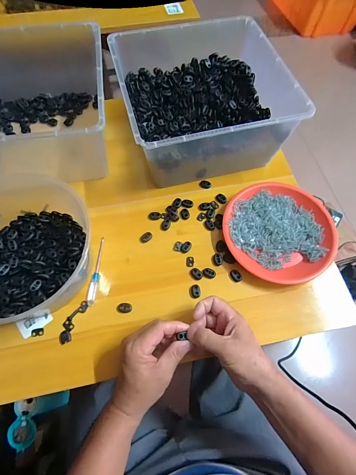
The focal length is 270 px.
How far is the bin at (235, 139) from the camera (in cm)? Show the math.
Edges: (132, 134), (309, 97)
Physical size ≈ 36.2 cm
Apparent size = sqrt((309 - 132)^2 + (134 - 97)^2) = 181 px
Distance = focal length * physical size / apparent size = 270 * 36.2 / 181 = 54.0 cm
